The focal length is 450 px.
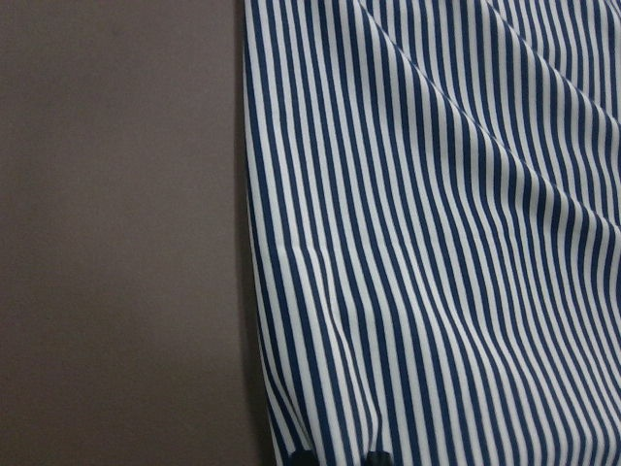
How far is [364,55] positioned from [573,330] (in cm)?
17.3

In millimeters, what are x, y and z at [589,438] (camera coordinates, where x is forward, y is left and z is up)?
(205, -127, -93)

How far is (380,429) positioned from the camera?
0.177 meters

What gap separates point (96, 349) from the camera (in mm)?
157

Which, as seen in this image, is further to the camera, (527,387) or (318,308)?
(527,387)

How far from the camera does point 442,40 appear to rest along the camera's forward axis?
0.233 meters

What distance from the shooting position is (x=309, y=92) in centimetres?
20.3

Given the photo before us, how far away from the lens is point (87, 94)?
0.570 ft

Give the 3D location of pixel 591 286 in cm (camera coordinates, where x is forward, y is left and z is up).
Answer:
(24.1, -15.0, -2.8)

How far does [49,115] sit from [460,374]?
0.193 metres

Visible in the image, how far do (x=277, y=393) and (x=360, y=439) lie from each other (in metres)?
0.034

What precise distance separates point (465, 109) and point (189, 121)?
13.9cm

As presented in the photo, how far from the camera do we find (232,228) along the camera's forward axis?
17.9 centimetres

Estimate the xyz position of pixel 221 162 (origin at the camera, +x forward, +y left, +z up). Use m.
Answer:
(0.183, 0.036, 0.030)

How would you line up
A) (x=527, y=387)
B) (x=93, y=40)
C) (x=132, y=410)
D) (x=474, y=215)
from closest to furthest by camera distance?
(x=132, y=410)
(x=93, y=40)
(x=527, y=387)
(x=474, y=215)

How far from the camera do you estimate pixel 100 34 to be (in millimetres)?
180

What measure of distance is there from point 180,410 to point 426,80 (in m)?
0.180

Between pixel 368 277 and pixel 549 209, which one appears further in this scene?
pixel 549 209

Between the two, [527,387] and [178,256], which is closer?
[178,256]

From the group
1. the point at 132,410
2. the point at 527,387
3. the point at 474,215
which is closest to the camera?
the point at 132,410

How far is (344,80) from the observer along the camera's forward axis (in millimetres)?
211

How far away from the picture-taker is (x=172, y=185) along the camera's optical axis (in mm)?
175

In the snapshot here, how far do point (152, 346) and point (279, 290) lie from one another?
0.162ft
